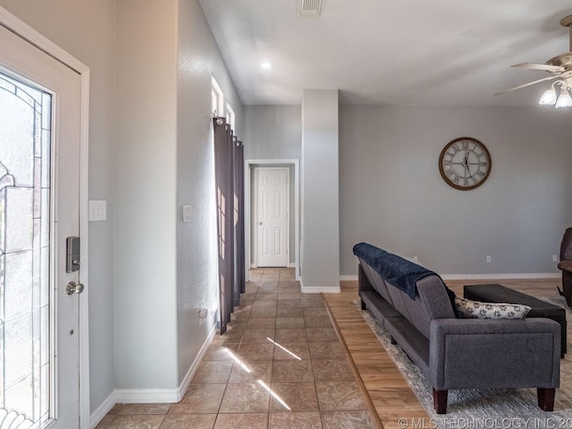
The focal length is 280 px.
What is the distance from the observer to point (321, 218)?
4.30m

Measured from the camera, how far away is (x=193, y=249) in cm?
226

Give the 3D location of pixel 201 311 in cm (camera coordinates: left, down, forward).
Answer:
(72, 82, 244)

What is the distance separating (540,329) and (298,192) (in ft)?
12.7

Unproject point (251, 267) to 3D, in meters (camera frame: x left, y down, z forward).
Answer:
(0.73, 1.11, 6.05)

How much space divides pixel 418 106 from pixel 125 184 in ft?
16.0

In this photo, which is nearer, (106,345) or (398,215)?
(106,345)

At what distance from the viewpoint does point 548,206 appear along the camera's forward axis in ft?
16.2

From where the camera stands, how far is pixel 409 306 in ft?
6.64

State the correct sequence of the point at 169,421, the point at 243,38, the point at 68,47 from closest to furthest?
the point at 68,47
the point at 169,421
the point at 243,38

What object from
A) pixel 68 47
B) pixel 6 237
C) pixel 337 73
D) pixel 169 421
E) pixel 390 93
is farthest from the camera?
pixel 390 93

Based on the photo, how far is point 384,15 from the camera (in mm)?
2527

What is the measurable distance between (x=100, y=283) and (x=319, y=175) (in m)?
3.17

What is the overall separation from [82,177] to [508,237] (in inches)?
240

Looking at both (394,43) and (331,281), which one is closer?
(394,43)

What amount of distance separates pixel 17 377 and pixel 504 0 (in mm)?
4078

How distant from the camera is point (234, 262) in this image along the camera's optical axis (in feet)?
11.4

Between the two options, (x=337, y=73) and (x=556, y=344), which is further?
(x=337, y=73)

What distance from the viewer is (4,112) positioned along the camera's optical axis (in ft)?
3.92

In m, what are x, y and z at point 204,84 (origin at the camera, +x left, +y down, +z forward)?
(0.72, -1.15, 2.51)

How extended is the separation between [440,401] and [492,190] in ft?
14.7

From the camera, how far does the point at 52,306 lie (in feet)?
4.71

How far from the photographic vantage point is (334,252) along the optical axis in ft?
14.1
